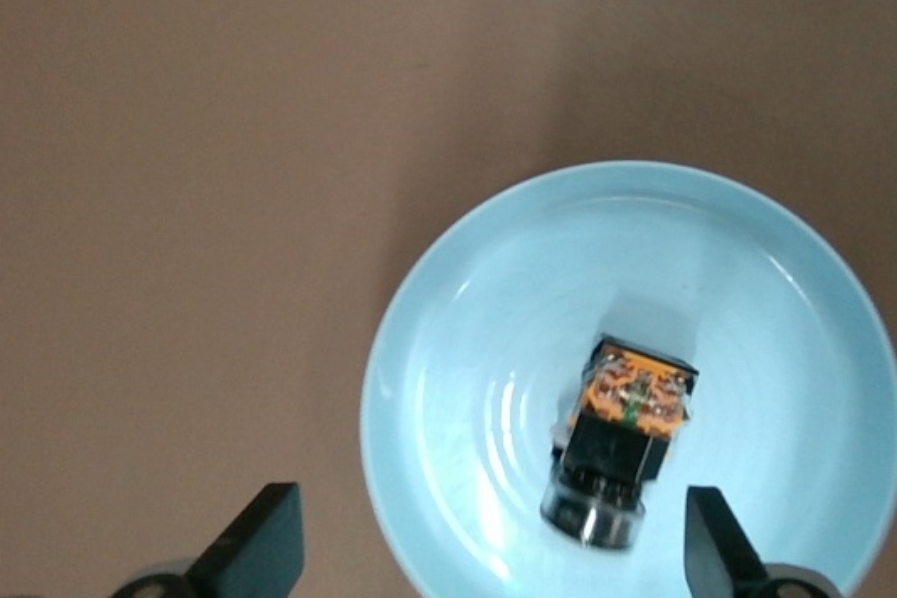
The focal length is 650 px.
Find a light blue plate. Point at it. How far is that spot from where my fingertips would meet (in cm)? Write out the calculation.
Where the fingertips would meet: pixel (494, 521), depth ≈ 16.4 cm
Light blue plate: pixel (670, 258), depth ≈ 23.2 cm
Forward = object depth - fingertip depth = 23.2 - 16.4 = 6.8 cm
Right of the fingertips ≈ 5.8 cm
Down from the fingertips ≈ -6.8 cm
Straight-line distance = √(forward² + right² + down²) = √(6.8² + 5.8² + (-6.8)²) = 11.2 cm
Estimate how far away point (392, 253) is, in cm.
24.6
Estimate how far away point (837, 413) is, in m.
0.228
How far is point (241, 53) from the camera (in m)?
0.248
